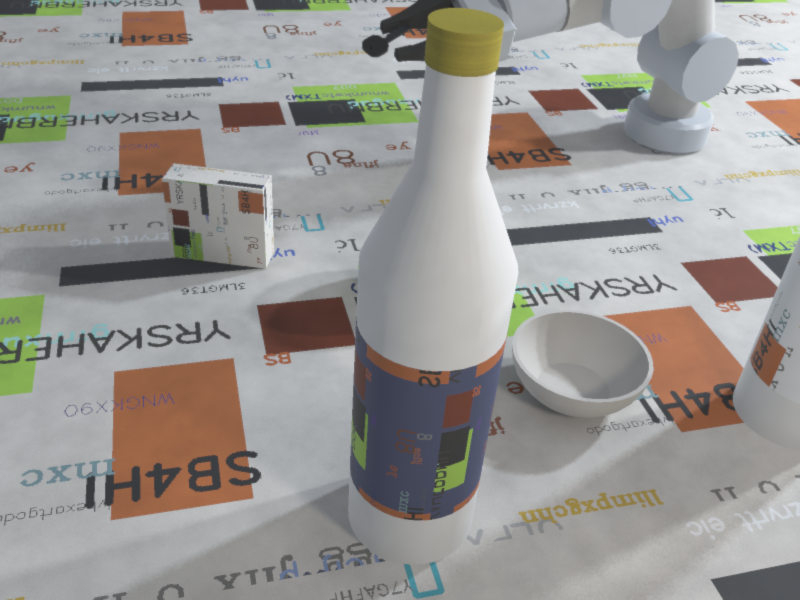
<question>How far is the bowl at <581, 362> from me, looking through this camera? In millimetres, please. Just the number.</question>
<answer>622</answer>
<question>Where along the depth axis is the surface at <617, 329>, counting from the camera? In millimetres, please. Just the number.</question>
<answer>610</answer>
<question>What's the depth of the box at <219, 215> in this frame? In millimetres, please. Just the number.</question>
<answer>672</answer>
